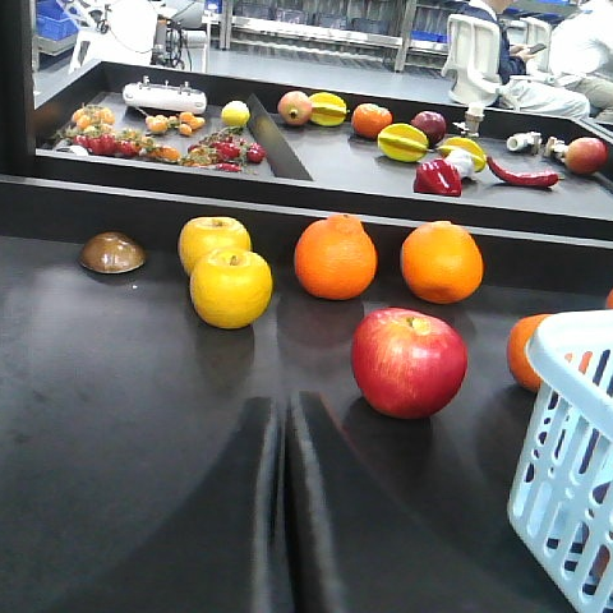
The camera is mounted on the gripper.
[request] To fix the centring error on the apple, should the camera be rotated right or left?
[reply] Right
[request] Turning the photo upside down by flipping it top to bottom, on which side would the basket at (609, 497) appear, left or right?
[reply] Right
